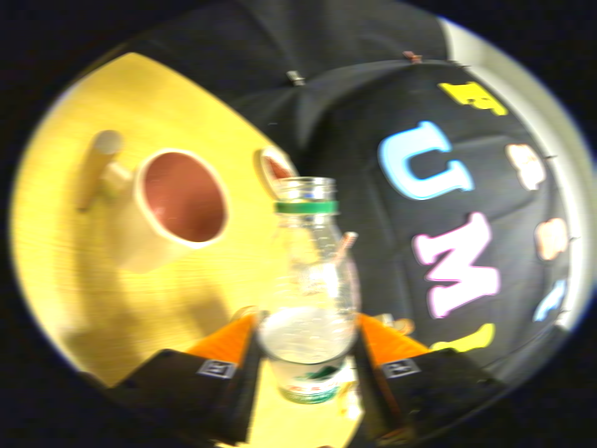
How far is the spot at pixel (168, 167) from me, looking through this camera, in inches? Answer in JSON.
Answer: {"value_in": 5.1}
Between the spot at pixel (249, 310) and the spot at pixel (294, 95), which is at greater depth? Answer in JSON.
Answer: {"value": "spot at pixel (294, 95)"}
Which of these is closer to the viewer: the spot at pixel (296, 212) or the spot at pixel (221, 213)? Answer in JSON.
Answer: {"value": "spot at pixel (296, 212)"}
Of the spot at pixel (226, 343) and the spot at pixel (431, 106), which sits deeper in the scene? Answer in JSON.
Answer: {"value": "spot at pixel (431, 106)"}
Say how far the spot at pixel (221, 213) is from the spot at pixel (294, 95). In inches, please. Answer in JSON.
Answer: {"value_in": 37.7}
